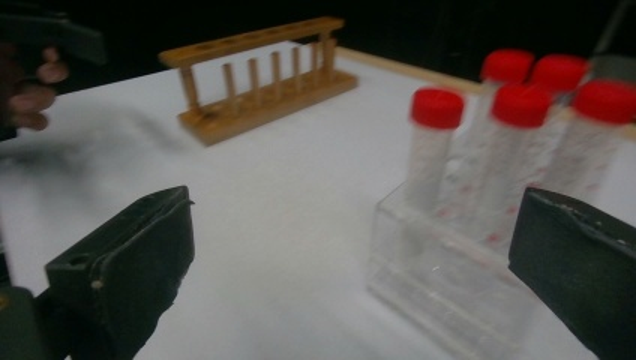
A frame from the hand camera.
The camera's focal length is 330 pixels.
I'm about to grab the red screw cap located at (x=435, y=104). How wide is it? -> ~1.9 centimeters
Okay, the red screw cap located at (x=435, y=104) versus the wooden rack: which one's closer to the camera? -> the red screw cap
